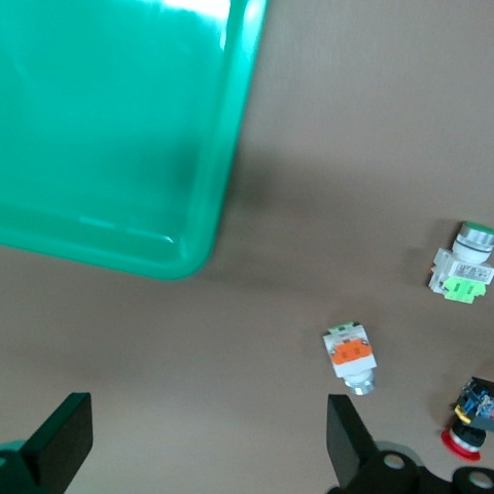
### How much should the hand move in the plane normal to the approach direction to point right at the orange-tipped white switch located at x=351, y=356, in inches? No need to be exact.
4 inches to the right, 2 inches down.

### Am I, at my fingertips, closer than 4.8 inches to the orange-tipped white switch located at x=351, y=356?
No.

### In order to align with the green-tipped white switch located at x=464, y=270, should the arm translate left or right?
Right.

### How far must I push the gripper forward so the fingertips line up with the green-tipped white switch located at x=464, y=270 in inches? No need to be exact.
Around 6 inches.

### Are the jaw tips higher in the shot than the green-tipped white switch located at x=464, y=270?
No.

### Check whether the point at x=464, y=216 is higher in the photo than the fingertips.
Yes.

